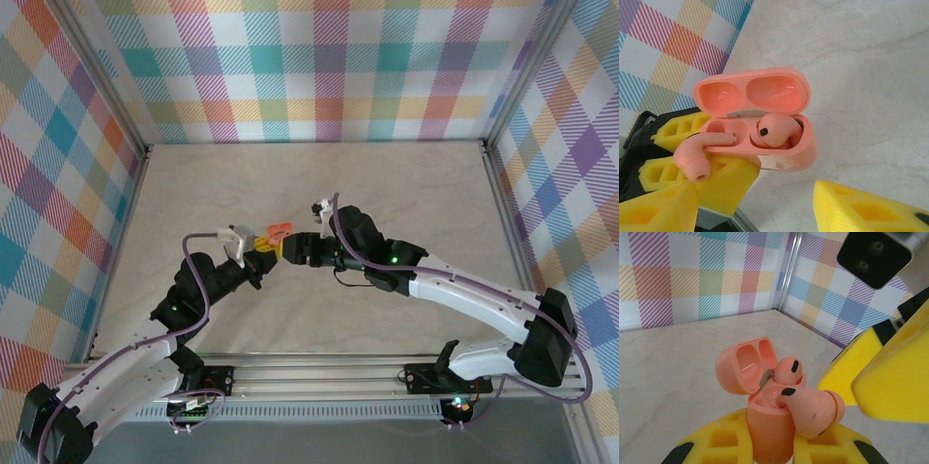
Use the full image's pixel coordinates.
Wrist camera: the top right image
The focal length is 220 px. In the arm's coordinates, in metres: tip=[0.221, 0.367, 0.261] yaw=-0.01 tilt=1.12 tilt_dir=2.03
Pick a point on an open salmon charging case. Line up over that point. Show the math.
Open salmon charging case: at (800, 146)
Spot straight below the gripper: (898, 209)
Gap right in the image ≈ 0.022 m (measured in the arm's xy plane; from this camera angle, the point appears left of the landing spot)
Gap up in the image ≈ 0.016 m
Image right, in the arm's axes = (cos(yaw), sin(yaw)) = (cos(-0.01), sin(-0.01)) = (1.000, -0.010)
Image up, in the arm's axes = (-sin(yaw), cos(yaw)) = (0.010, 1.000)
Move = gap right · image right + gap up · image up = 0.022 · (1.000, -0.010) + 0.016 · (0.010, 1.000) = (0.022, 0.016) m
New position = tip + move = (0.221, 0.367) + (0.022, 0.016) = (0.243, 0.383) m
Length of the move = √(0.022² + 0.016²) = 0.027 m
Lined up before moving (within 0.02 m)? 0.027 ≥ 0.02, so no
